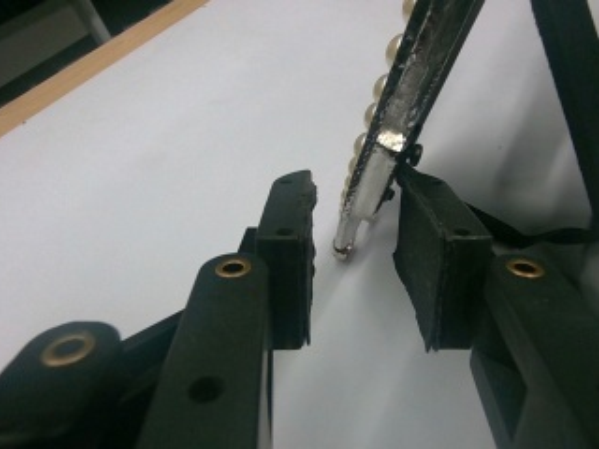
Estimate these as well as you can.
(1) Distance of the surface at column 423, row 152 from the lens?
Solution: 21.0 centimeters.
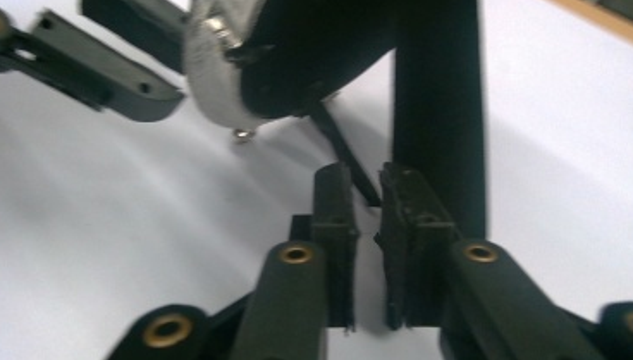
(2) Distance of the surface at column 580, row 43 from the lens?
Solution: 30.2 centimeters.
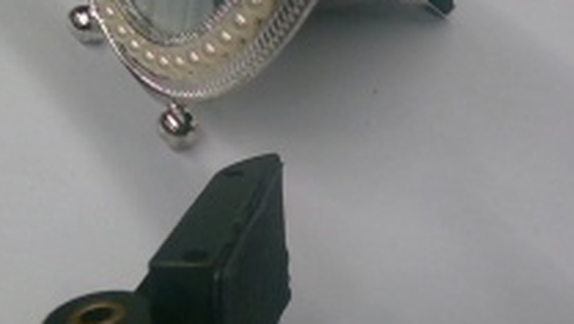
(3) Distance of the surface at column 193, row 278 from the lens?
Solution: 7.3 centimeters.
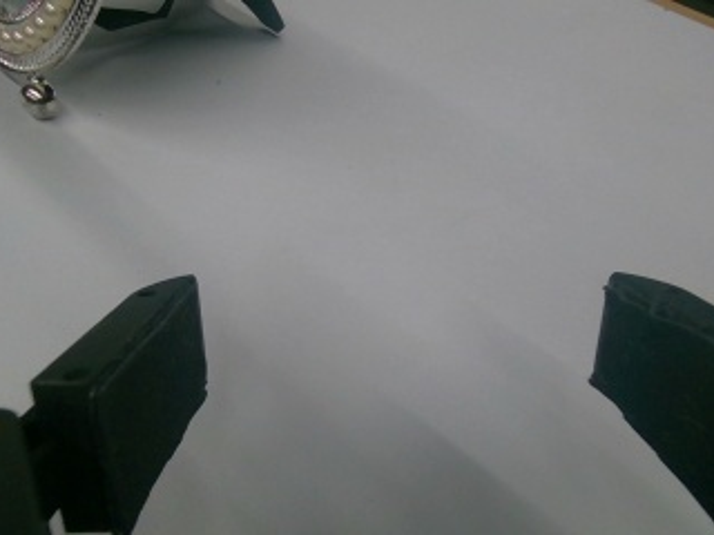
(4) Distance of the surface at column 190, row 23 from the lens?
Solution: 22.4 centimeters.
